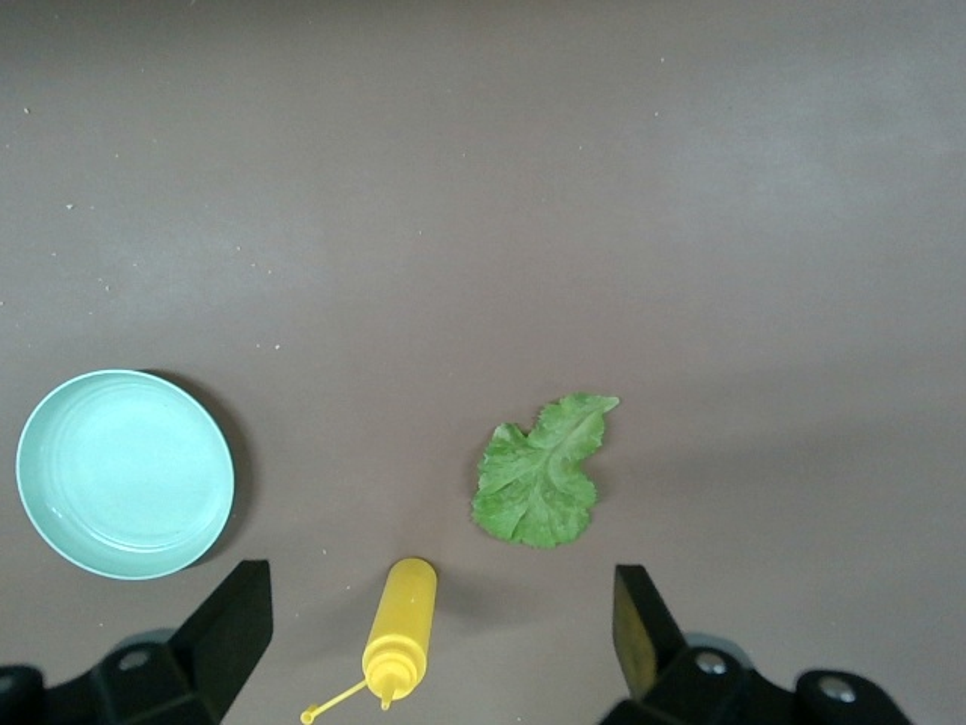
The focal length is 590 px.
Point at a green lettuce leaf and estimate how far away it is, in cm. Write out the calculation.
Position in the image: (535, 497)
Endpoints: (523, 543), (556, 402)
Span in pixels = √((556 − 523)² + (543 − 402)²) = 145 px
True span ≈ 13.9 cm
Distance = focal length × true span ÷ span in pixels = 590 × 13.9 ÷ 145 = 56.6 cm
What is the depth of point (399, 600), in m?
0.484
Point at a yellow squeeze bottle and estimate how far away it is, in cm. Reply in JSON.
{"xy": [397, 648], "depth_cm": 42.4}
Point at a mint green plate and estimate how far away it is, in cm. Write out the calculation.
Position in the image: (126, 476)
Endpoints: (17, 475), (233, 475)
Span in pixels = 233 − 17 = 216 px
True span ≈ 19.8 cm
Distance = focal length × true span ÷ span in pixels = 590 × 19.8 ÷ 216 = 54.1 cm
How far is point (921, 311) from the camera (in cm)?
53.4
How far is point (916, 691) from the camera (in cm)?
57.9
